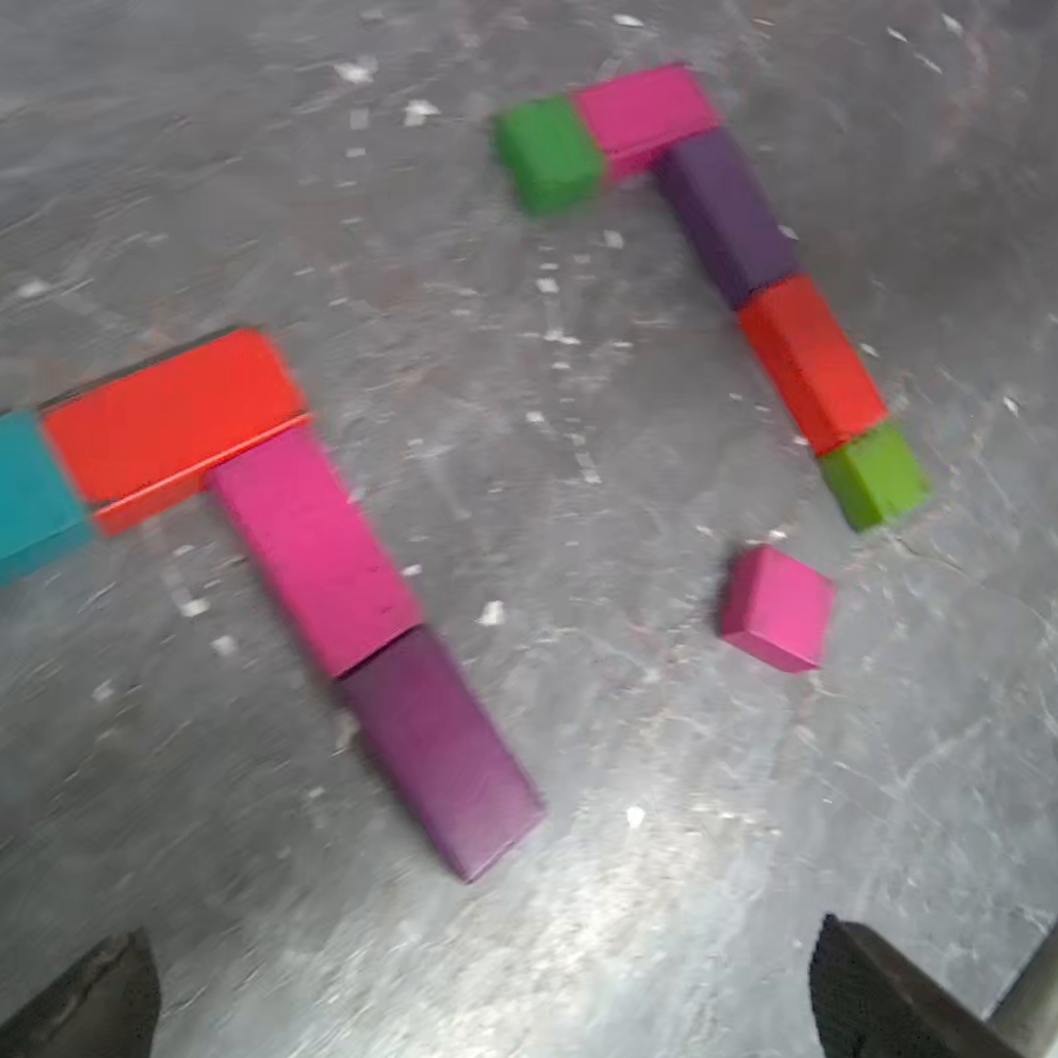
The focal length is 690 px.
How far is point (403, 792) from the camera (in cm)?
18.2
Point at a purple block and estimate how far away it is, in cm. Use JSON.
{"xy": [463, 787], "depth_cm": 18.3}
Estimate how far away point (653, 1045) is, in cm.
19.7
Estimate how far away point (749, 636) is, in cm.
22.3
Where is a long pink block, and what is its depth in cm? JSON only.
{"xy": [334, 578], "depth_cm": 18.4}
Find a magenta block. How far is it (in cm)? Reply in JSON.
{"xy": [770, 621], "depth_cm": 22.3}
